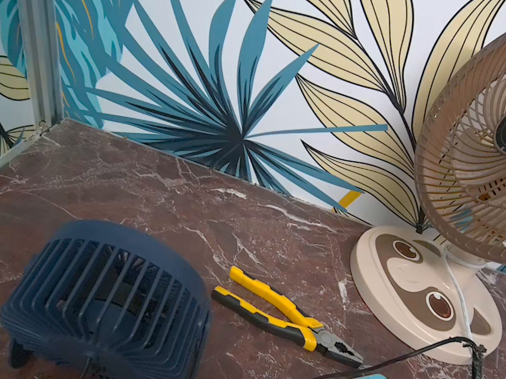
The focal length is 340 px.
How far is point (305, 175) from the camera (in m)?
0.581
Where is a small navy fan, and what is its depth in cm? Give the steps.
Position in the image: (106, 309)
Endpoints: (19, 281), (206, 339)
Size in the image = √((206 − 19)² + (339 − 281)²) = 196 px
Physical size ≈ 12.9 cm
Depth = focal length × physical size ÷ size in the image = 340 × 12.9 ÷ 196 = 22.4 cm
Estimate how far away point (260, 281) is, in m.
0.426
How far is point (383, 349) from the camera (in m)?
0.408
